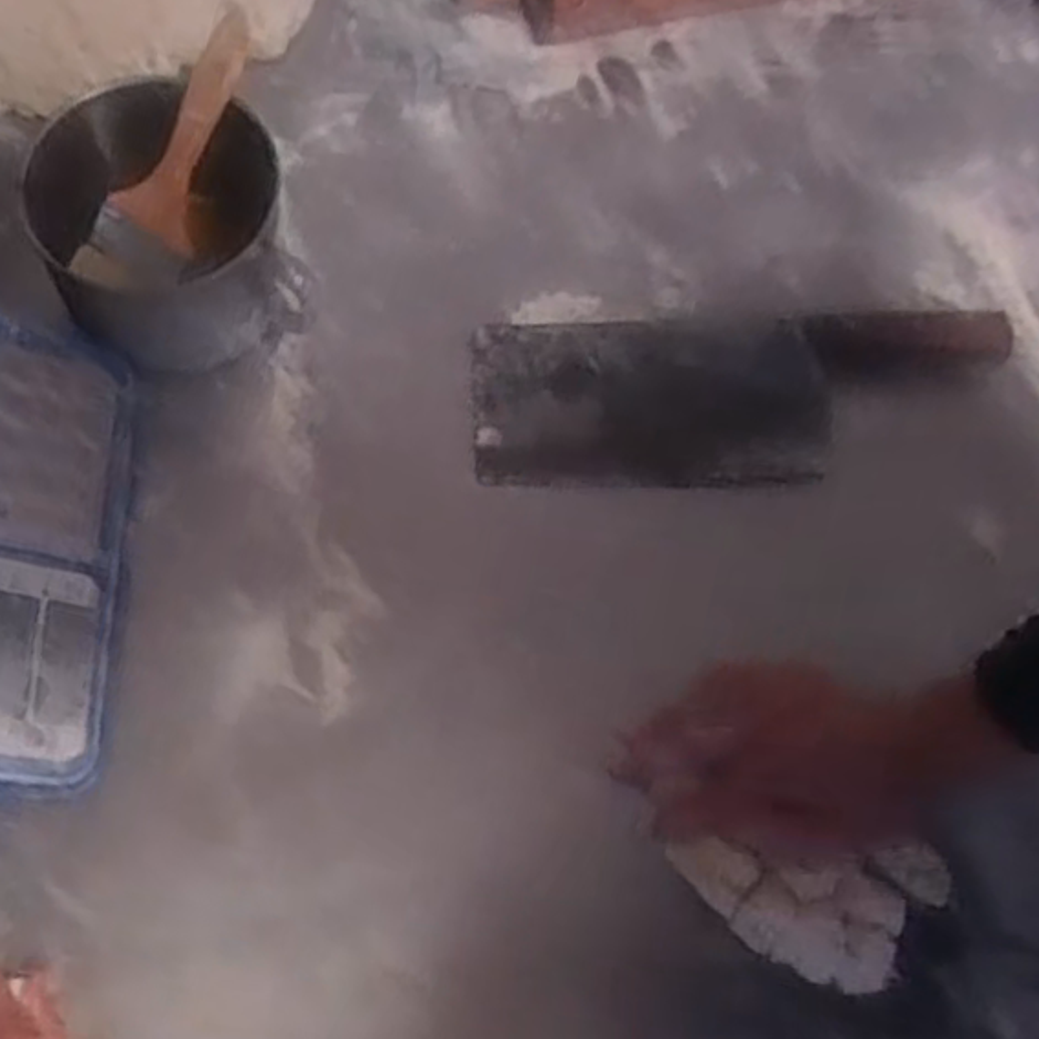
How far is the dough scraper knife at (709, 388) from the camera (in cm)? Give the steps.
Opposite edges: (468, 367), (1011, 354)
Physical size across the view: about 32.6 cm
Apparent size = sqrt((1011 - 468)^2 + (367 - 354)^2) = 543 px
Focal length: about 1130 px
Distance = focal length * physical size / apparent size = 1130 * 32.6 / 543 = 67.8 cm
